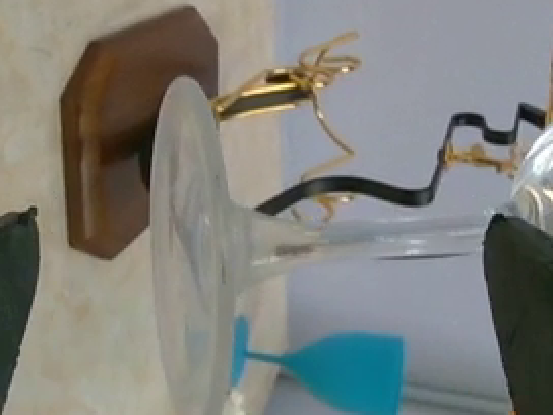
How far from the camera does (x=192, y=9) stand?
0.578 meters

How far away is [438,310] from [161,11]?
595 millimetres

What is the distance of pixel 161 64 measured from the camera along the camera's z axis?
0.518 metres

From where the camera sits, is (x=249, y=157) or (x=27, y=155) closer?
(x=27, y=155)

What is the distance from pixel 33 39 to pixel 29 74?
1.8cm

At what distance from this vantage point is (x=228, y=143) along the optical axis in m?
0.725

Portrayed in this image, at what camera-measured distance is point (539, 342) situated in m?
0.120

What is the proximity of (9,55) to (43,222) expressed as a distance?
0.098 metres

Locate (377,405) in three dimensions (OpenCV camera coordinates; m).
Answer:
(0.093, 0.181, 0.763)

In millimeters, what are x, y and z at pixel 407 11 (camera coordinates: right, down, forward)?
(135, -201, 800)

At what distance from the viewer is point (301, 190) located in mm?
434

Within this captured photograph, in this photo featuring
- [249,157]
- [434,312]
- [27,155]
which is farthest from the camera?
[434,312]

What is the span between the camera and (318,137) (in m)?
0.912

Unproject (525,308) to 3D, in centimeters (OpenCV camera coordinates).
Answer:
(3.9, 1.5, 12.6)

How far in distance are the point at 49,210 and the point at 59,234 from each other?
0.070ft

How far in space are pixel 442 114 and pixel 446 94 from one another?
25 millimetres

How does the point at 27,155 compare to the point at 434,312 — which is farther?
the point at 434,312

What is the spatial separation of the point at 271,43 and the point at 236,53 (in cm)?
11.3

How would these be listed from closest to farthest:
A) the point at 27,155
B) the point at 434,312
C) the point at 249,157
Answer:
the point at 27,155 → the point at 249,157 → the point at 434,312

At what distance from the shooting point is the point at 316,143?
36.09 inches

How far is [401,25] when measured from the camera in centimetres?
81.1

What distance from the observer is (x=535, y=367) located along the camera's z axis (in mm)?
122
